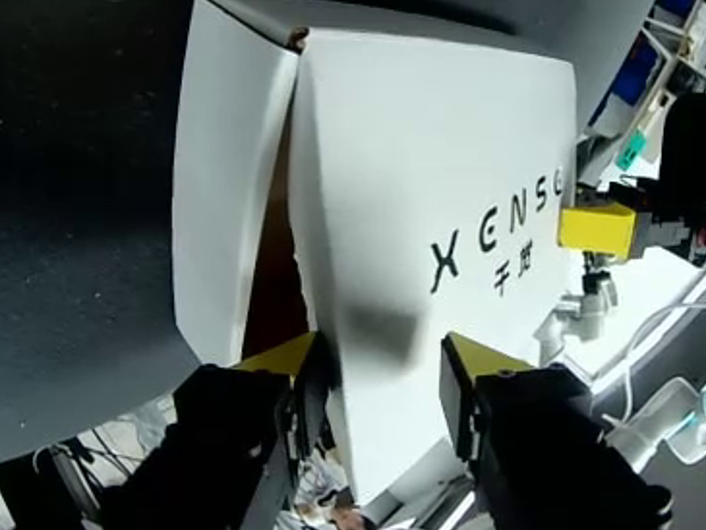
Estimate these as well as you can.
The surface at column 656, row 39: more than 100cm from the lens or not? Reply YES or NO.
YES
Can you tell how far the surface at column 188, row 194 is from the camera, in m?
Maybe 0.112m.
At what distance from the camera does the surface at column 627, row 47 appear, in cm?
It's 46.8cm away.
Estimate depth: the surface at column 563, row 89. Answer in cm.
Close to 18.1cm.
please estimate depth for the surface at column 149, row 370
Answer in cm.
Roughly 18.8cm from the viewpoint.
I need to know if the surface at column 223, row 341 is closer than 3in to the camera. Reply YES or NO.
NO
